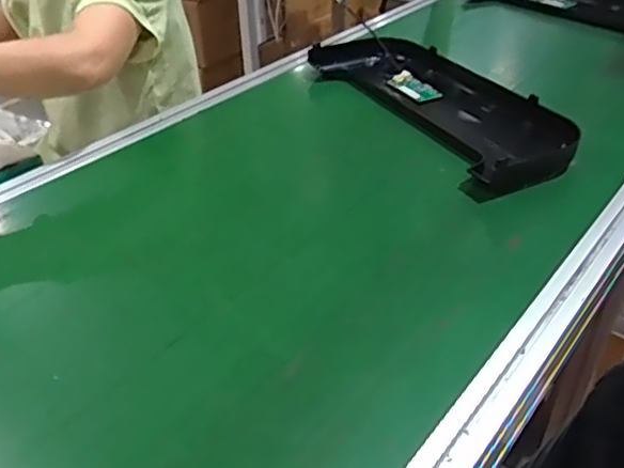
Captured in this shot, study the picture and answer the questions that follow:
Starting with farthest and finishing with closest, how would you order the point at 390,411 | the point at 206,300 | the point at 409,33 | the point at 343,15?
the point at 343,15 > the point at 409,33 > the point at 206,300 > the point at 390,411

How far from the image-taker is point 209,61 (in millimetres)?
2387

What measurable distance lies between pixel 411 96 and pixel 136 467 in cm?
74.4

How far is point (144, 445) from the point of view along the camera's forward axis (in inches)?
19.31

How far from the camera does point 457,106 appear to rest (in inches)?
39.44

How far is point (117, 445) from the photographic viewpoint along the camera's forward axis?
49.4cm

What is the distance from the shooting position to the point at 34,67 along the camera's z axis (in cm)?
79.1

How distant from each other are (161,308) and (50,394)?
0.138 metres

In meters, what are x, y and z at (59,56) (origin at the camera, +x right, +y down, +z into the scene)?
(-0.321, -0.226, 0.792)

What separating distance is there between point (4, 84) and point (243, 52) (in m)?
1.559

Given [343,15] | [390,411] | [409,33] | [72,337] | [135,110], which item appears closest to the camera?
[390,411]

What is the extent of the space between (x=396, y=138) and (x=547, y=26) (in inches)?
26.76

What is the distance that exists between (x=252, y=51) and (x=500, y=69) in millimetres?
1065

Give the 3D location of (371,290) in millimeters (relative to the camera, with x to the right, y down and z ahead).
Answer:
(61, 58, 648)

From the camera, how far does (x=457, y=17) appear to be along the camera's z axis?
1.480m

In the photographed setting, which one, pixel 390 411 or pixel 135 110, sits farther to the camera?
pixel 135 110

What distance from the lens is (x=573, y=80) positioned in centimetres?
135.5

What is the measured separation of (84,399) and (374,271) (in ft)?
1.026

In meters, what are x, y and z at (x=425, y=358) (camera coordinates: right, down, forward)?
(0.105, 0.115, 0.576)

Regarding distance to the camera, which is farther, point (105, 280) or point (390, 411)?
point (105, 280)

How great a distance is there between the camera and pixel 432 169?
0.819m

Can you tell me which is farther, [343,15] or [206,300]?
[343,15]

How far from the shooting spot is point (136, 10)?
0.904 m
